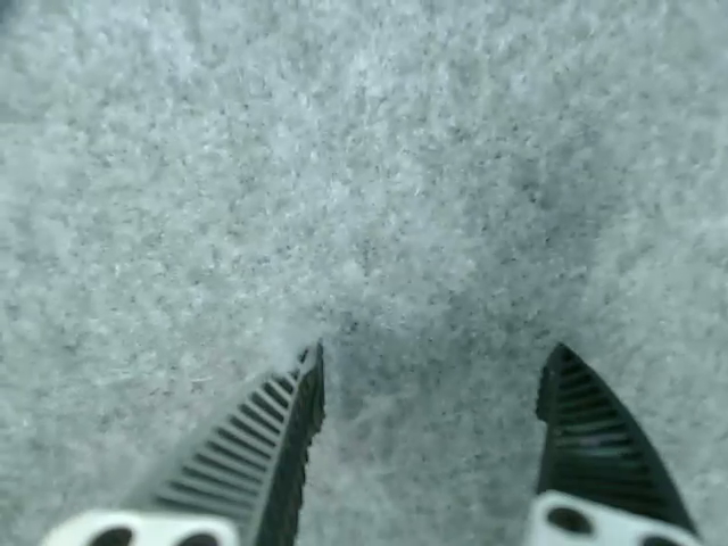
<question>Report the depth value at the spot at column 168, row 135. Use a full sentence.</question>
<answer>In camera coordinates, the spot at column 168, row 135 has a depth of 5.0in.</answer>
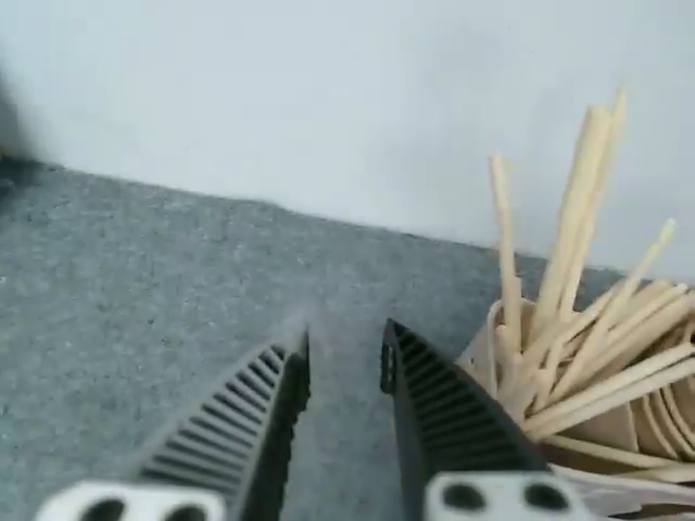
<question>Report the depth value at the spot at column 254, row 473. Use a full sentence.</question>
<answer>In camera coordinates, the spot at column 254, row 473 has a depth of 3.2in.</answer>
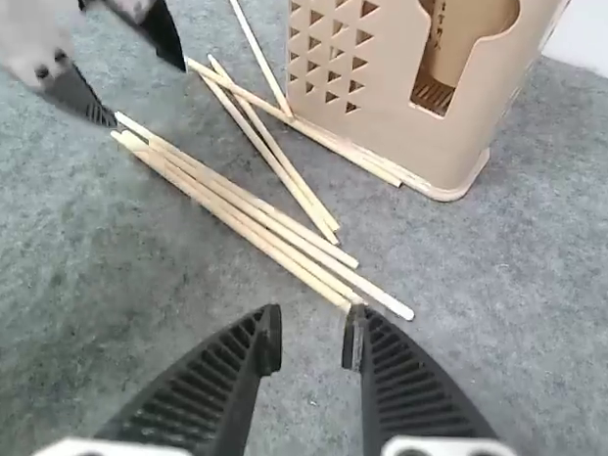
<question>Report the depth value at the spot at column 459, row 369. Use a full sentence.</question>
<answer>In camera coordinates, the spot at column 459, row 369 has a depth of 8.5in.</answer>
